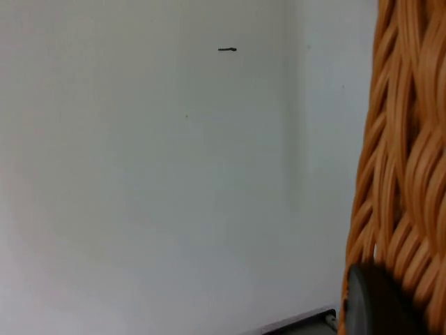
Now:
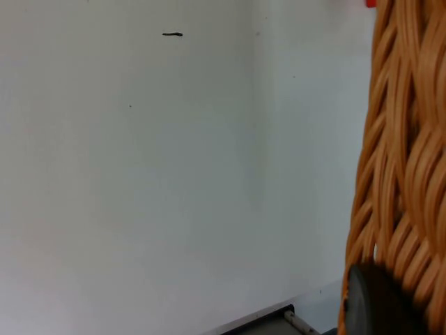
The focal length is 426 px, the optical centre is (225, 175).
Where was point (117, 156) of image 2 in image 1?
[172, 162]
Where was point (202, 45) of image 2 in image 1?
[254, 58]
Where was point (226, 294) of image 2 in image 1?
[269, 295]
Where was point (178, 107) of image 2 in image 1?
[229, 117]
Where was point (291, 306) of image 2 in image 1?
[332, 310]
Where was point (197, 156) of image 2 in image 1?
[246, 163]
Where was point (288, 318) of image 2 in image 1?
[329, 322]
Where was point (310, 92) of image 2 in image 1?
[357, 102]
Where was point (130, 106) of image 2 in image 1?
[186, 116]
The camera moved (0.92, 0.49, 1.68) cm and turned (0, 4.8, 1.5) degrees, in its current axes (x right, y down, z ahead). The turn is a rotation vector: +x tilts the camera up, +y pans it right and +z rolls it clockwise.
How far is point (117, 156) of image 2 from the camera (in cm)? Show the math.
Same point in image 1: (172, 162)
Lens distortion: small
Corrected for the turn = (172, 162) rotated by (0, -4.8, -1.5) degrees = (135, 164)
Parallax in x = 135 − 117 = 18 px
Pixels from centre = 135 − 225 = -90 px
Depth = (focal length × move right − pixels from centre × move ahead) ÷ parallax = (426 × 0.92 − (-90) × 1.68) ÷ 18 = (391.92 − (-151.2)) ÷ 18 = 543.12 ÷ 18 = 30.2 cm
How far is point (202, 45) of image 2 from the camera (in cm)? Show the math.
Same point in image 1: (254, 58)
Lens distortion: small
Corrected for the turn = (254, 58) rotated by (0, -4.8, -1.5) degrees = (215, 58)
Parallax in x = 215 − 202 = 13 px
Pixels from centre = 215 − 225 = -10 px
Depth = (focal length × move right − pixels from centre × move ahead) ÷ parallax = (426 × 0.92 − (-10) × 1.68) ÷ 13 = (391.92 − (-16.8)) ÷ 13 = 408.72 ÷ 13 = 31.4 cm
